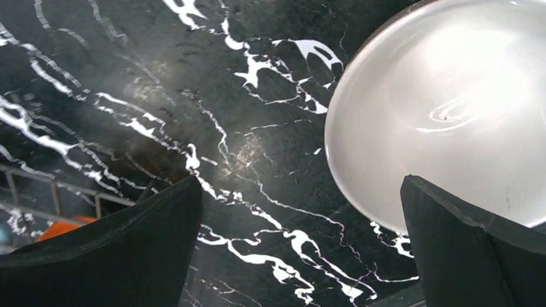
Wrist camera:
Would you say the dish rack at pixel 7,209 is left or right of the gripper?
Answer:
left
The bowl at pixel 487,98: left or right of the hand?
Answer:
right
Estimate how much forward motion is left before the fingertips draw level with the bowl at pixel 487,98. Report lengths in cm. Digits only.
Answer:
4.9
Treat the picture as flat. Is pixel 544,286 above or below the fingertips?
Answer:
below
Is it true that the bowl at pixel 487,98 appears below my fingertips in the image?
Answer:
no
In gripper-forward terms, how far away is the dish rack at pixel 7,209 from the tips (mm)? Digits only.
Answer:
64
